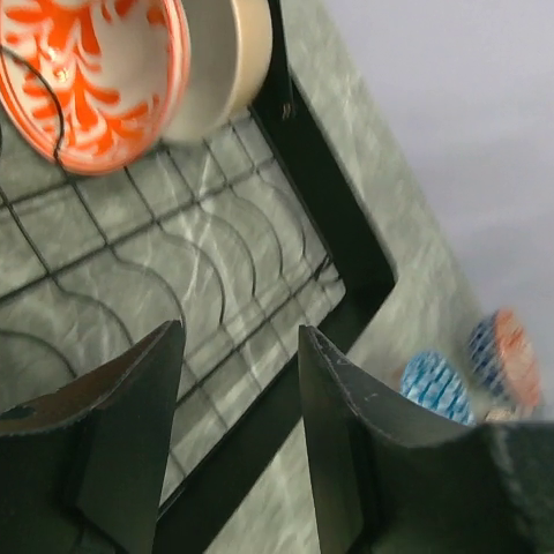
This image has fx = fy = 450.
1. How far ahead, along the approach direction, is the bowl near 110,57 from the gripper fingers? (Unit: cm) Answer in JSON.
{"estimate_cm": 16.9}
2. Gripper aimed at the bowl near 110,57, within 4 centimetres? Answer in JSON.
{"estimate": false}
